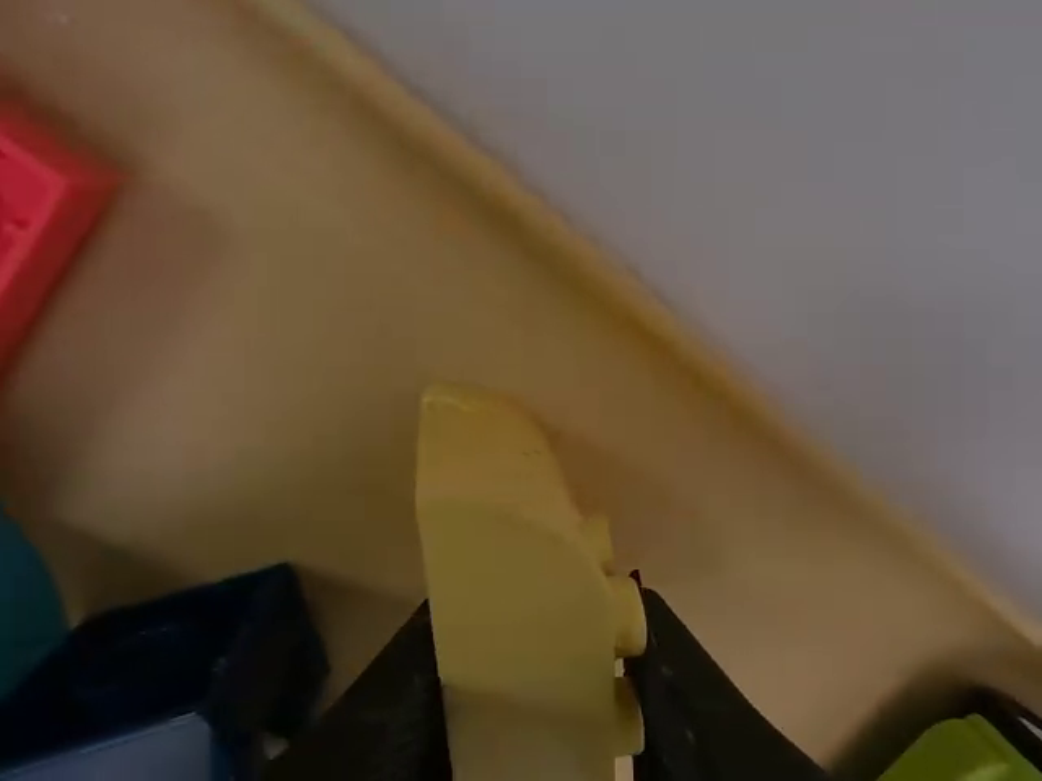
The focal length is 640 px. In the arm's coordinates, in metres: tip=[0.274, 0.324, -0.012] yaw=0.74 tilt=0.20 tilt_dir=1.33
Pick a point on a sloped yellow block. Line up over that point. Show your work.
Sloped yellow block: pixel (507, 602)
Where the gripper would land: (538, 627)
Offset right in the picture: about -0.006 m
Offset up in the picture: about 0.018 m
Picture right, in the arm's axes = (cos(yaw), sin(yaw)) = (cos(0.74), sin(0.74)) = (0.738, 0.674)
Picture up, in the arm's axes = (-sin(yaw), cos(yaw)) = (-0.674, 0.738)
Move = offset right * picture right + offset up * picture up = -0.006 * (0.738, 0.674) + 0.018 * (-0.674, 0.738) = (-0.017, 0.009) m
New position = tip + move = (0.274, 0.324) + (-0.017, 0.009) = (0.257, 0.333) m
Distance to move = sqrt((-0.017)^2 + 0.009^2) = 0.019 m
Lined up before moving (within 0.02 m)? 0.019 < 0.02, so yes
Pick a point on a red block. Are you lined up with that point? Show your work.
Red block: pixel (41, 212)
Where the gripper would land: (538, 627)
Offset right in the picture: about -0.052 m
Offset up in the picture: about 0.060 m
Picture right, in the arm's axes = (cos(yaw), sin(yaw)) = (cos(0.74), sin(0.74)) = (0.738, 0.674)
Picture up, in the arm's axes = (-sin(yaw), cos(yaw)) = (-0.674, 0.738)
Move = offset right * picture right + offset up * picture up = -0.052 * (0.738, 0.674) + 0.060 * (-0.674, 0.738) = (-0.079, 0.009) m
New position = tip + move = (0.274, 0.324) + (-0.079, 0.009) = (0.195, 0.333) m
Distance to move = sqrt((-0.079)^2 + 0.009^2) = 0.080 m
Lined up (within 0.02 m)? 0.080 >= 0.02, so no
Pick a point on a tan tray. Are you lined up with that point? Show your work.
Tan tray: pixel (544, 218)
Where the gripper would land: (538, 627)
Offset right in the picture: about 0.002 m
Offset up in the picture: about 0.058 m
Picture right, in the arm's axes = (cos(yaw), sin(yaw)) = (cos(0.74), sin(0.74)) = (0.738, 0.674)
Picture up, in the arm's axes = (-sin(yaw), cos(yaw)) = (-0.674, 0.738)
Move = offset right * picture right + offset up * picture up = 0.002 * (0.738, 0.674) + 0.058 * (-0.674, 0.738) = (-0.038, 0.044) m
New position = tip + move = (0.274, 0.324) + (-0.038, 0.044) = (0.236, 0.368) m
Distance to move = sqrt((-0.038)^2 + 0.044^2) = 0.058 m
Lined up (within 0.02 m)? 0.058 >= 0.02, so no
